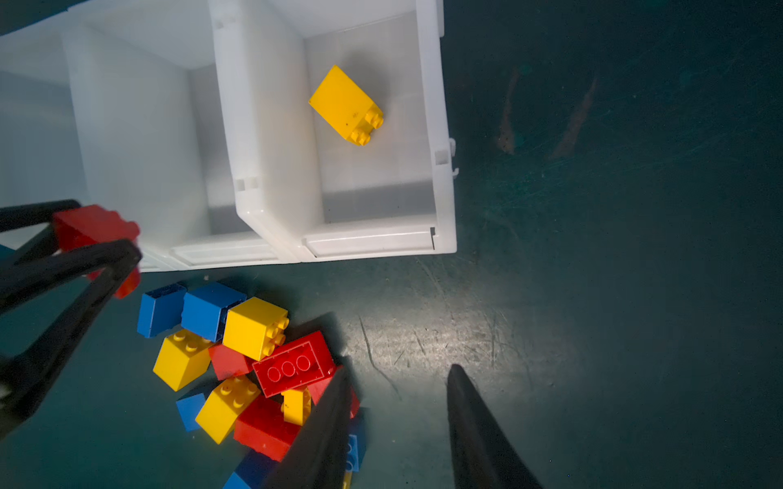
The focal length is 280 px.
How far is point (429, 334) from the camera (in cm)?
23.3
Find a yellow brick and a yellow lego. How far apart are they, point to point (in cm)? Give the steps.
Yellow brick: at (232, 396), depth ≈ 25.8 cm
Yellow lego: at (341, 102), depth ≈ 19.6 cm
Offset in the image plane ≈ 25.8 cm
Depth offset = 25.8 − 19.6 = 6.2 cm
Distance = √(offset in the image plane² + depth offset²) = √(25.8² + 6.2²) = 26.5 cm
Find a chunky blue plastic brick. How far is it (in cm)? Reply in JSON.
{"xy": [161, 301], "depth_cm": 26.5}
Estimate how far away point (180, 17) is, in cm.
19.1
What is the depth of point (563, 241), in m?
0.20
